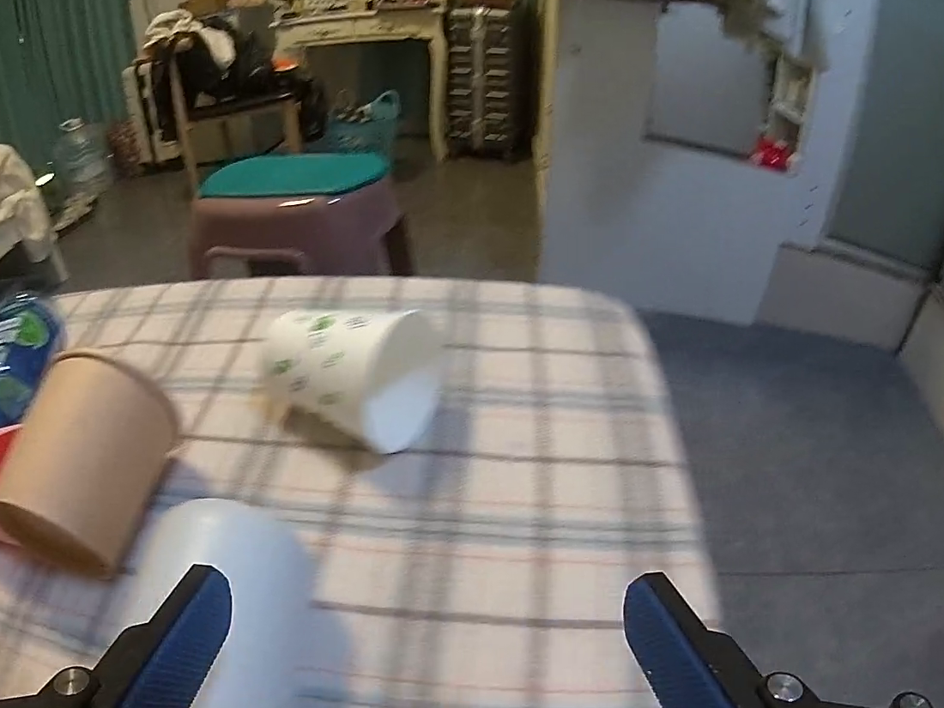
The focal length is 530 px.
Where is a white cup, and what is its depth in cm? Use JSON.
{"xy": [370, 374], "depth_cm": 24.0}
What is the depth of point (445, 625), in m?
0.214
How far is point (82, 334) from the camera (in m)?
0.384
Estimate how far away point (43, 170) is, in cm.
262.3
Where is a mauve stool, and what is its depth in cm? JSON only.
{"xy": [312, 212], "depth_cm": 68.3}
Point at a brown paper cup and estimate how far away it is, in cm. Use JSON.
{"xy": [79, 475], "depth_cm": 19.5}
